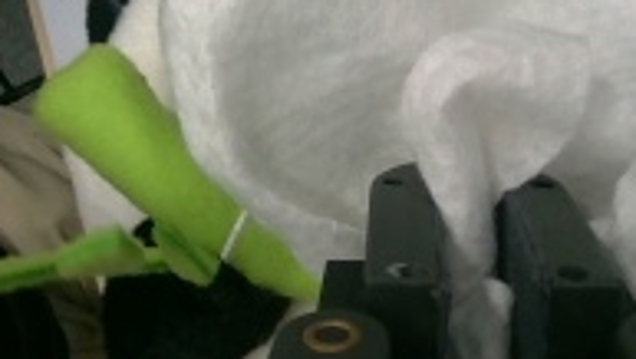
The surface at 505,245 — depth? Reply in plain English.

From the lens, the surface at 505,245 is about 93 mm away.

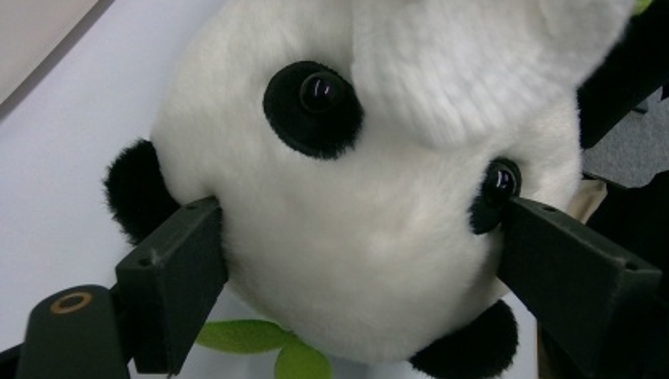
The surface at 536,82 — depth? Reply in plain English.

From the lens, the surface at 536,82 is about 80 mm away.

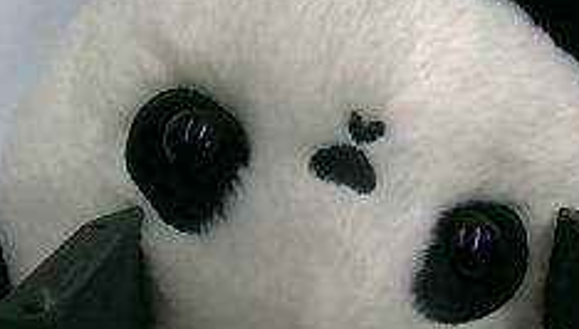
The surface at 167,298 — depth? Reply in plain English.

From the lens, the surface at 167,298 is about 95 mm away.

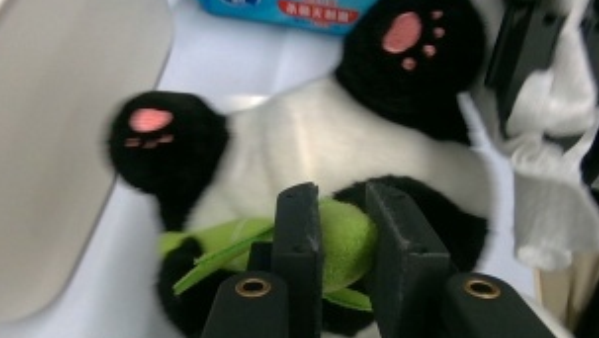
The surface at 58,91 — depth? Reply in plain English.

From the lens, the surface at 58,91 is about 208 mm away.

